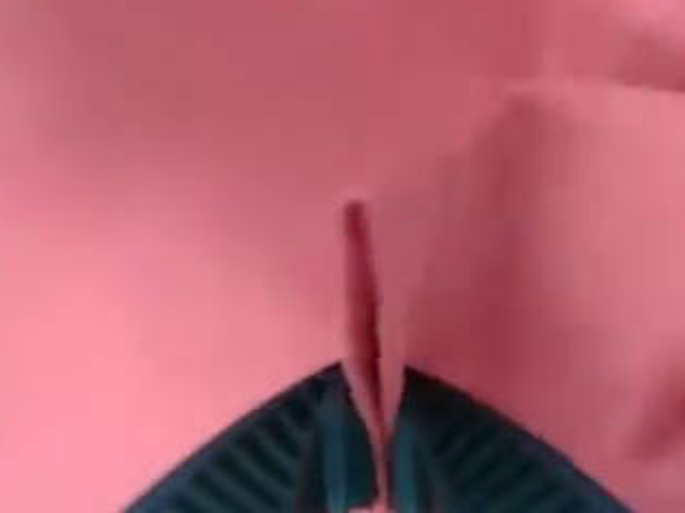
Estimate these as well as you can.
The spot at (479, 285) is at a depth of 142 millimeters.
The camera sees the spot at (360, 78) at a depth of 142 millimeters.
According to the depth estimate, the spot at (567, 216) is 138 millimeters from the camera.
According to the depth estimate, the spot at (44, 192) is 159 millimeters from the camera.
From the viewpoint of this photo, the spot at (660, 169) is 133 millimeters away.
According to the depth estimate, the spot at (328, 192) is 147 millimeters from the camera.
